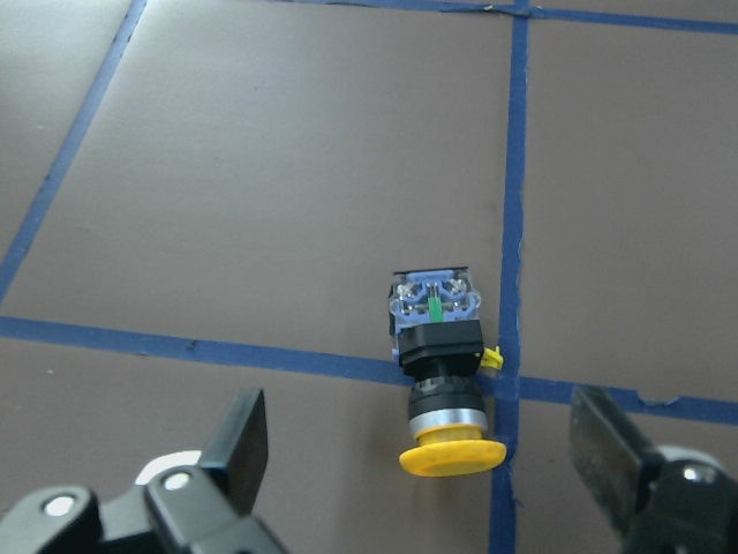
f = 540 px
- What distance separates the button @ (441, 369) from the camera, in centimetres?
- It's 20.7cm away.
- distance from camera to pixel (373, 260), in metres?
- Estimated at 0.259m.
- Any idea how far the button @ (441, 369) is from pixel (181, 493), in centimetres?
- Approximately 12.5cm.
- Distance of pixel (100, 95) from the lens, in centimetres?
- Roughly 31.0cm from the viewpoint.
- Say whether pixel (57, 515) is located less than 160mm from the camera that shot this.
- Yes
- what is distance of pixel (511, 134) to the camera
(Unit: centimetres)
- It's roughly 29.1cm from the lens.
